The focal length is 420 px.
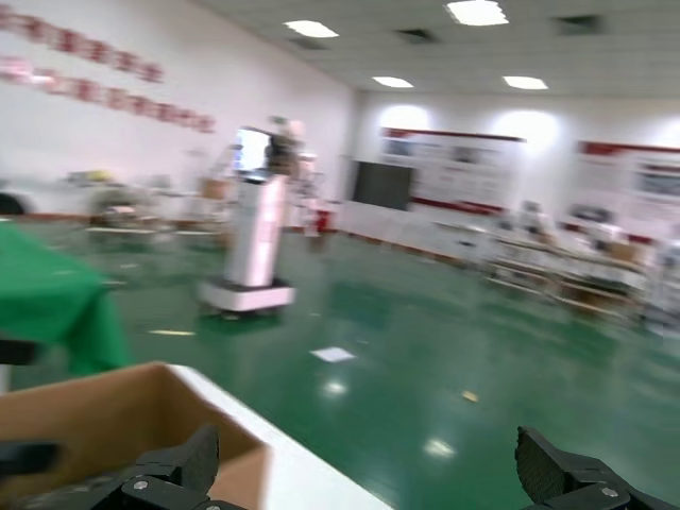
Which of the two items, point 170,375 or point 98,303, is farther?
point 98,303

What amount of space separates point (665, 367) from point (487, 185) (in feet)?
11.643

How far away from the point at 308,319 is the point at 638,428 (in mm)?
2392

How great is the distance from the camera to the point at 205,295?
10.402ft

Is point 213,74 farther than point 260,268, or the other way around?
point 213,74

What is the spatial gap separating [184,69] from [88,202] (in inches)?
86.43

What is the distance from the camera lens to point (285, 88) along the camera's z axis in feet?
22.093

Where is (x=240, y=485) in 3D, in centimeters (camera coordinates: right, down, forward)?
(-10.1, 22.7, 41.2)

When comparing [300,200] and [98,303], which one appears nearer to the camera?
[98,303]

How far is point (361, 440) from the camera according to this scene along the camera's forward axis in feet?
6.479

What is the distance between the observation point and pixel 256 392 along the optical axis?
223.9cm

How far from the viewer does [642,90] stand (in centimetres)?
544.9

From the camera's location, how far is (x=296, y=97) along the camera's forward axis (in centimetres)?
691.8

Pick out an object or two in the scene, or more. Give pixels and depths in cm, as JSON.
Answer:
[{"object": "box", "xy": [106, 425], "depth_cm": 53.6}]

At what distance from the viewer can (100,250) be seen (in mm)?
4559

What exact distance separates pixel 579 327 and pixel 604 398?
1.971 m

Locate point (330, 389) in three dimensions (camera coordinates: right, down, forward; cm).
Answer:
(-6.5, 76.5, 241.8)

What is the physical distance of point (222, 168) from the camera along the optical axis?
6284 millimetres
